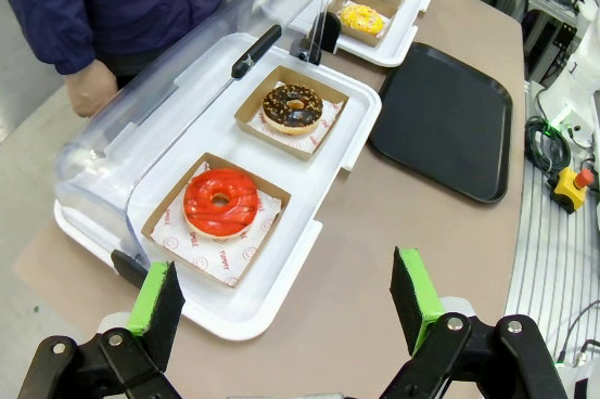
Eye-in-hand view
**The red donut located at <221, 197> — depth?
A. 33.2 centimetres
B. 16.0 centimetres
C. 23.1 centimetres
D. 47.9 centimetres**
D.

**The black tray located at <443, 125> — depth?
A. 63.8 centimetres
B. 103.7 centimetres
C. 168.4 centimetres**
A.

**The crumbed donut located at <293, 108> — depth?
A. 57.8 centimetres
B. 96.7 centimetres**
A.

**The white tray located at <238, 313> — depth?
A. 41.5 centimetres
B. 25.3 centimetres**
A.

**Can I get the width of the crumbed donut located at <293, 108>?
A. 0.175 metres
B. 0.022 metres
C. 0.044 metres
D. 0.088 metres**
D.

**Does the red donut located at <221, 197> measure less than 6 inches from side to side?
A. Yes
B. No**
A.

